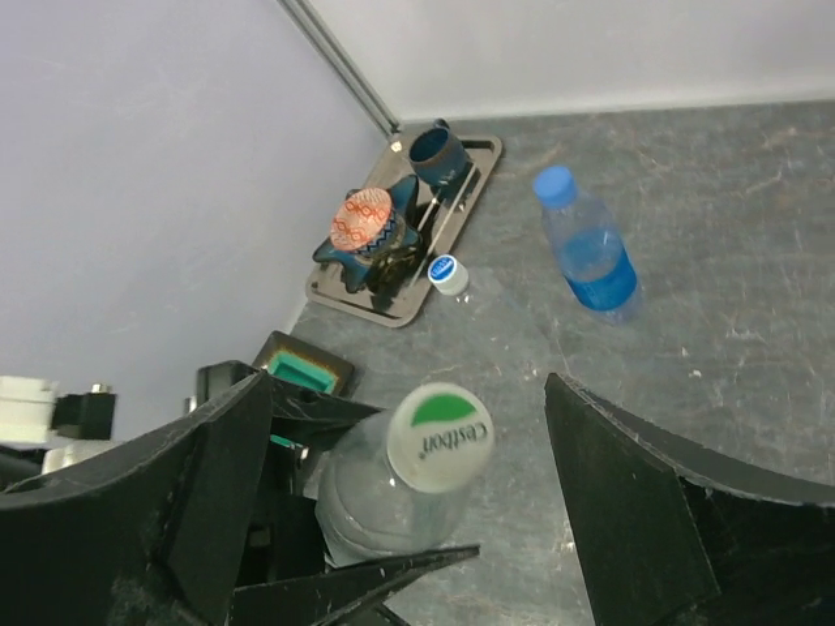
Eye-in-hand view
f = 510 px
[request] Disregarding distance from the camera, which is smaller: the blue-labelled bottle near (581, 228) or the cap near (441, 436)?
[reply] the cap
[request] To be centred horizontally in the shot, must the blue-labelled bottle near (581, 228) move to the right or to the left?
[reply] left
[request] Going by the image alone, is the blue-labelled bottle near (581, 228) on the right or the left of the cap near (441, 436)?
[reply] right
